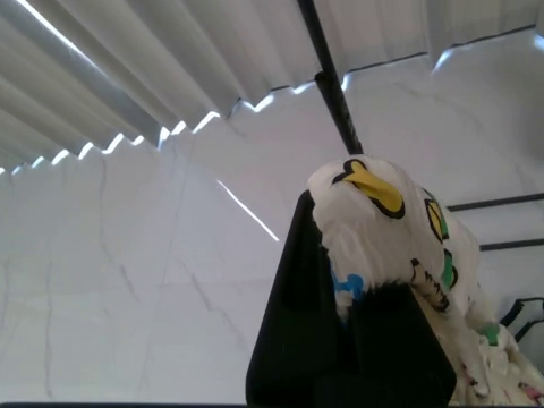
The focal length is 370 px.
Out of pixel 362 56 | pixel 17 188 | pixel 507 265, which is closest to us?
pixel 507 265

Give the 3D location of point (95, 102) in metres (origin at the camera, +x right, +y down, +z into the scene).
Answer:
(-0.779, -0.450, 1.670)

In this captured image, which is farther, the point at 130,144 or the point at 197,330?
the point at 130,144

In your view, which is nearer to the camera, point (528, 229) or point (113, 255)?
point (528, 229)

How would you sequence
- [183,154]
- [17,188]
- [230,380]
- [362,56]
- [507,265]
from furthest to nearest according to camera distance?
[17,188] > [183,154] > [362,56] > [230,380] > [507,265]

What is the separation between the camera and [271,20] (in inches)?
52.70

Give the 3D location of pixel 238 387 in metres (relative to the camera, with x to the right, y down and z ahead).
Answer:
(-0.104, 0.582, 1.163)

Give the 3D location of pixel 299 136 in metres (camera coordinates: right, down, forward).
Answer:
(0.119, -0.281, 1.534)

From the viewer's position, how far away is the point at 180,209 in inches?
63.63

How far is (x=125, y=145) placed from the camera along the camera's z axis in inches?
77.67

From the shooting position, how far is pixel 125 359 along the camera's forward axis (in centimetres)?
138.9

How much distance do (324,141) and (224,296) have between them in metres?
0.715

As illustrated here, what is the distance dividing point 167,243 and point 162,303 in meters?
0.253

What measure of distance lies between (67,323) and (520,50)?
2100 mm

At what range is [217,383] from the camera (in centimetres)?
120.6

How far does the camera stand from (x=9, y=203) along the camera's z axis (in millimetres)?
2159

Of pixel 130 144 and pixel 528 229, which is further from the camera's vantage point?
pixel 130 144

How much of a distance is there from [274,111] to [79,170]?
1138 millimetres

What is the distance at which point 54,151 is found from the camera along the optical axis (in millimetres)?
2121

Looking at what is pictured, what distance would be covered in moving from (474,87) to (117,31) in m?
1.326

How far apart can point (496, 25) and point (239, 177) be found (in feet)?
3.783

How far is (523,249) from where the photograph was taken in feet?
3.325

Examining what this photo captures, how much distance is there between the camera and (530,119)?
1.167 metres
